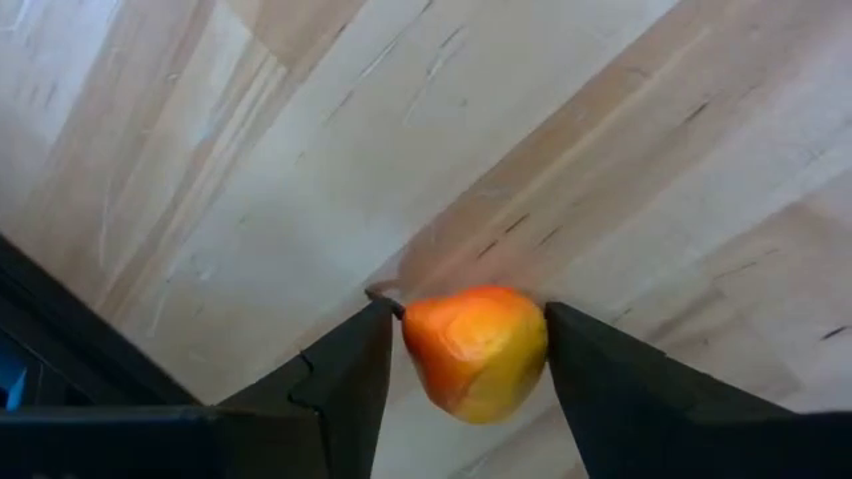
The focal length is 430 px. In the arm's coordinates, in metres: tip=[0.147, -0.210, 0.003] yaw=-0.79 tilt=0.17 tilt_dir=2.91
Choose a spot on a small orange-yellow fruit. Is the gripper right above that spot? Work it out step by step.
Small orange-yellow fruit: at (475, 351)
Going straight down, the gripper lands at: (469, 318)
Offset right in the picture: about 0.002 m
Offset up in the picture: about 0.006 m (as if seen from straight overhead; perspective puts the point's pixel below the landing spot)
Picture right, in the arm's axes = (cos(yaw), sin(yaw)) = (cos(-0.79), sin(-0.79)) = (0.704, -0.710)
Picture up, in the arm's axes = (-sin(yaw), cos(yaw)) = (0.710, 0.704)
Move = offset right * picture right + offset up * picture up = 0.002 * (0.704, -0.710) + 0.006 * (0.710, 0.704) = (0.006, 0.003) m
Target = tip + move = (0.147, -0.210) + (0.006, 0.003) = (0.153, -0.207) m
Length of the move = sqrt(0.006^2 + 0.003^2) = 0.007 m
Lined up (within 0.02 m)? 0.007 < 0.02, so yes
